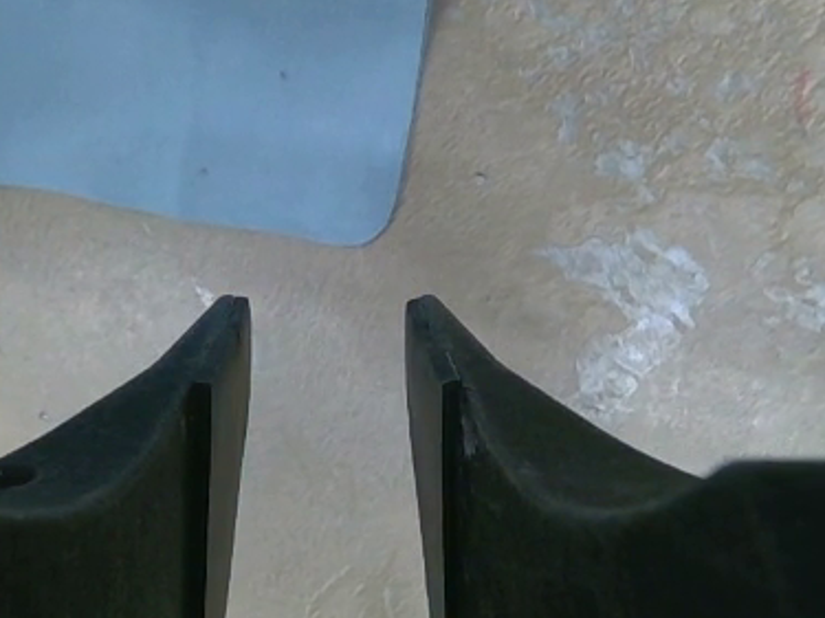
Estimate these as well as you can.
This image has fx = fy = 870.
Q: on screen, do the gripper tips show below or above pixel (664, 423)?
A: Above.
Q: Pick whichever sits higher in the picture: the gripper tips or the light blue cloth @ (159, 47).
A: The light blue cloth @ (159, 47).
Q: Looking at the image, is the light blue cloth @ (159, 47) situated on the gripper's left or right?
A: Left.
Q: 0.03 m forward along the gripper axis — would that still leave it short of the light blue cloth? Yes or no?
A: Yes.
